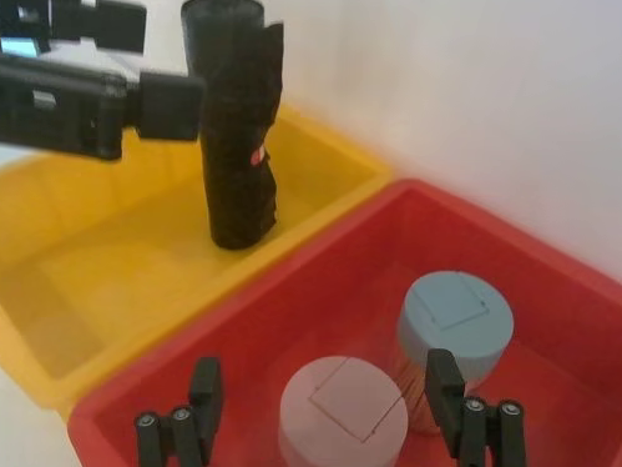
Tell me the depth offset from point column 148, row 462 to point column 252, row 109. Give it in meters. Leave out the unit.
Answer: 0.145
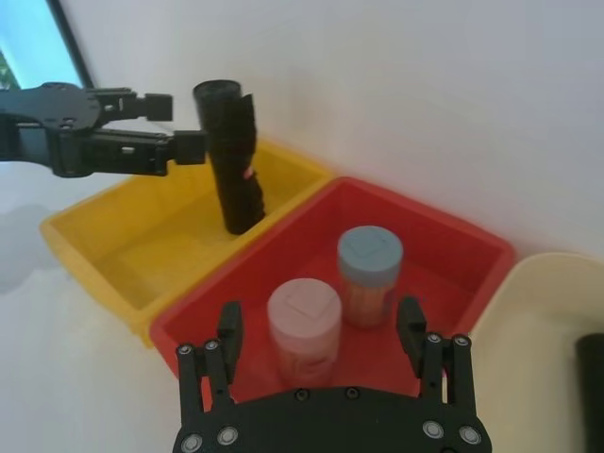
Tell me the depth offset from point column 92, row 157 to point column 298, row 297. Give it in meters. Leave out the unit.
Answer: 0.062
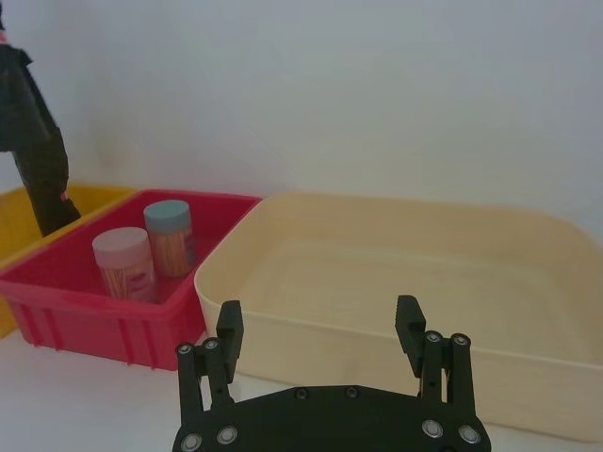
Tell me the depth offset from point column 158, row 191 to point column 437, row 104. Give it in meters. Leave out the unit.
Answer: -0.090
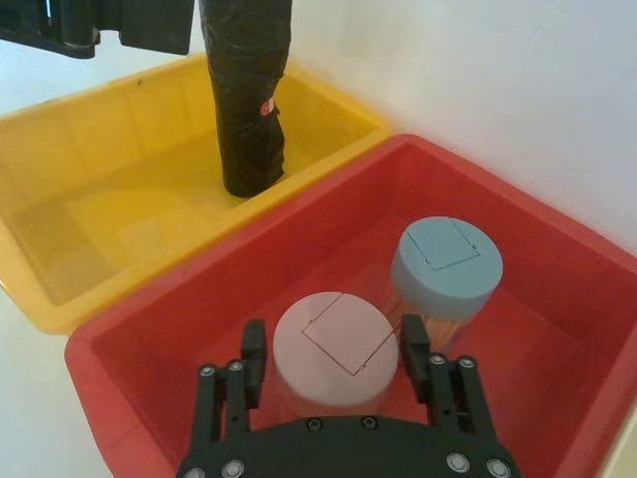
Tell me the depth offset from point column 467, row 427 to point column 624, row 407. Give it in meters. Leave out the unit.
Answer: 0.046
